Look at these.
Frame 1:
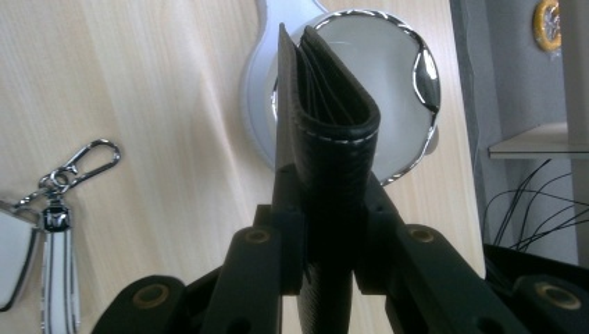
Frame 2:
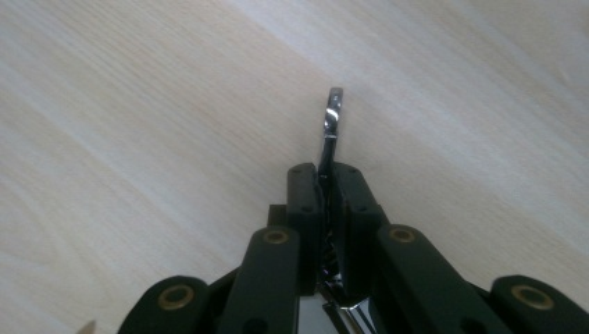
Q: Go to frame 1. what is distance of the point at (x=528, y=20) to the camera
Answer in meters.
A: 1.539 m
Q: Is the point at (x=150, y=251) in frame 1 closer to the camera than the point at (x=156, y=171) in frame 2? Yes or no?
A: No
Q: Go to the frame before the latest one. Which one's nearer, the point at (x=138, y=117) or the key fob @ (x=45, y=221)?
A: The key fob @ (x=45, y=221)
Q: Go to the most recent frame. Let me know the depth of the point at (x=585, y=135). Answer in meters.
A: 0.107 m
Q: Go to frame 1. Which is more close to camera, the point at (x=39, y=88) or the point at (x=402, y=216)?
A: The point at (x=39, y=88)
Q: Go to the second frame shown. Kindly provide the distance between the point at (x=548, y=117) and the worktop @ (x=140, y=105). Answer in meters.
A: 0.154 m
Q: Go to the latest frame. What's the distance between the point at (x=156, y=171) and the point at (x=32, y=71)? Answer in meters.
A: 0.067 m
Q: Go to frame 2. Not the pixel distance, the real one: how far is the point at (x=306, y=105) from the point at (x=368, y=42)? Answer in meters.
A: 0.032 m
